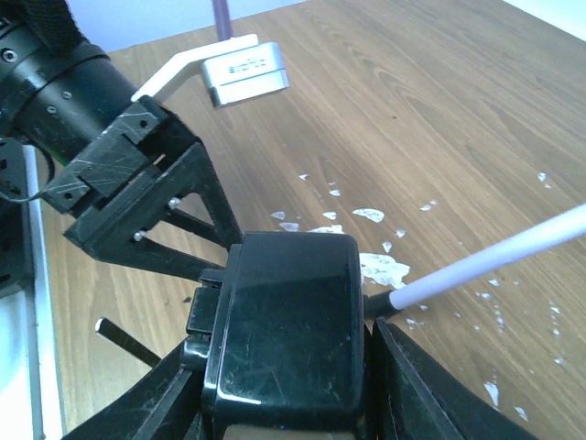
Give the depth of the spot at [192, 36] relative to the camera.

526 millimeters

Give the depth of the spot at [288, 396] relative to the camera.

70 millimeters

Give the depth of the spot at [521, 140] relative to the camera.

376 millimeters

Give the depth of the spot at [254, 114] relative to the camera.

413 millimeters

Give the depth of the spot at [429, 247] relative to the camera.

302 millimeters

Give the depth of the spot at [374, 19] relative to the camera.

541 millimeters

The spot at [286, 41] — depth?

508 millimeters

